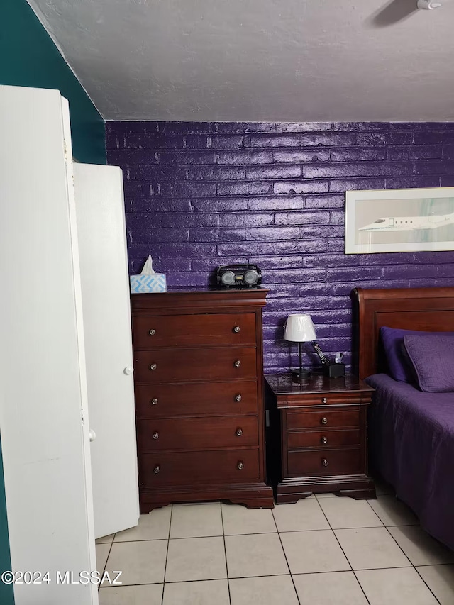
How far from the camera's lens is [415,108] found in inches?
121

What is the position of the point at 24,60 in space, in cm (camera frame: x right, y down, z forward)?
(-72, -86, 168)

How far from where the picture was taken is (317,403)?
291cm

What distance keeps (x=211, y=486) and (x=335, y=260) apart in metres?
1.74

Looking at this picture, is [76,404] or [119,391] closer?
[76,404]

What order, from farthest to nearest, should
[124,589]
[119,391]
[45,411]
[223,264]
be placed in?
[223,264] > [119,391] > [124,589] > [45,411]

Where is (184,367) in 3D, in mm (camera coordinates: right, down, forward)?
(-251, 389, 2830)

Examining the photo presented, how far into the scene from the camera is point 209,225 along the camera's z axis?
3.30 meters

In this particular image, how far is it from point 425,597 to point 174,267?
2311 mm

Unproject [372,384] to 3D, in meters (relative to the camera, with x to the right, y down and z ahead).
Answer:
(0.97, 0.54, 3.17)

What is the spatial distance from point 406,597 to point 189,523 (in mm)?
1185

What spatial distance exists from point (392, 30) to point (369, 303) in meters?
1.78

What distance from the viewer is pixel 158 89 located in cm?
259

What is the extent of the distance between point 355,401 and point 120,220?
5.77ft

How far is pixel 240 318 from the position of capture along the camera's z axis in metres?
2.81

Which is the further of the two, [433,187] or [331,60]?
[433,187]

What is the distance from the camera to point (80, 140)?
100.0 inches

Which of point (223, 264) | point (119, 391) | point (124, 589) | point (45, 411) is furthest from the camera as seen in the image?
point (223, 264)

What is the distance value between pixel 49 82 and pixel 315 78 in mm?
1340

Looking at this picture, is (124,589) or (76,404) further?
(124,589)

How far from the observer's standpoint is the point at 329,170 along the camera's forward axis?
3332mm

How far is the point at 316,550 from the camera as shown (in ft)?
7.89

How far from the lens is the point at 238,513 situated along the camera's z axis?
280cm
